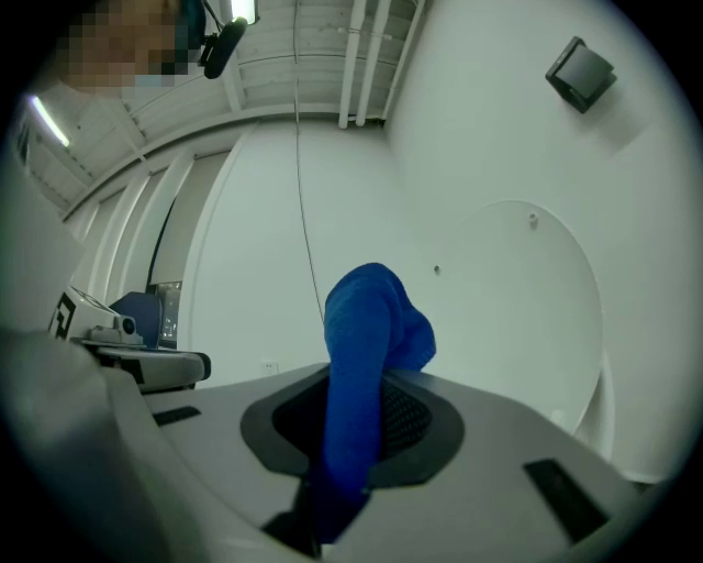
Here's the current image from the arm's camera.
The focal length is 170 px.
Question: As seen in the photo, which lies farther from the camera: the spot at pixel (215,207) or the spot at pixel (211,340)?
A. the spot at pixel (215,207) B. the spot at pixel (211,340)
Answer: A.

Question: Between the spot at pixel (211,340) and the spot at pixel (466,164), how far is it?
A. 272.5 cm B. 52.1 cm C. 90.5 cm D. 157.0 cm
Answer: D.

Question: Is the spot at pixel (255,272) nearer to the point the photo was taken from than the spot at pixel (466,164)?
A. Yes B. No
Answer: B.

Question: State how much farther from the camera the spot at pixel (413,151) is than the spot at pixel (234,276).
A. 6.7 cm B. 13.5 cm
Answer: B.

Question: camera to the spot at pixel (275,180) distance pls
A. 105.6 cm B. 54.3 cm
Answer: A.

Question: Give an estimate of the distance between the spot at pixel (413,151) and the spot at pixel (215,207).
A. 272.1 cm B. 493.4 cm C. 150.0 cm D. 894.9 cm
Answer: C.

